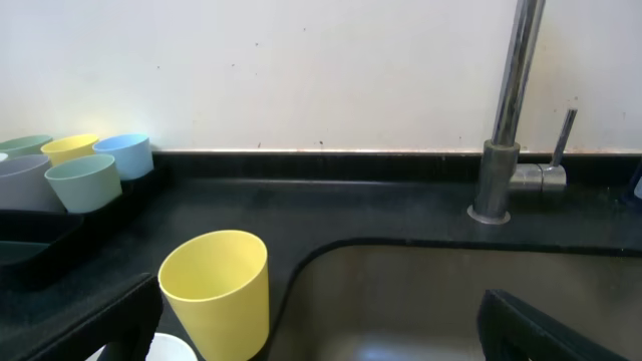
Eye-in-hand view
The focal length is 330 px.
Question: Would point (562, 204) be farther from the viewpoint than the faucet @ (508, 131)? (yes/no)
Answer: yes

Question: what depth is the yellow cup @ (216, 286) at
Report lengths in cm.
Answer: roughly 26.0 centimetres

Question: how far away is point (401, 82) from the camera in this shot
Report lengths in cm.
Answer: roughly 43.9 centimetres

Question: Can you tell if point (561, 221) is more than 20 centimetres away from the camera? (yes/no)
Answer: yes

Question: Length of the straight line joining the faucet @ (508, 131) and point (280, 249) in cm?
Answer: roughly 28.0 centimetres

Question: what is distance of point (82, 100) to the camera
Report lengths in cm.
Answer: roughly 53.5 centimetres

Question: Range to point (28, 24) in cm?
Answer: roughly 48.8 centimetres

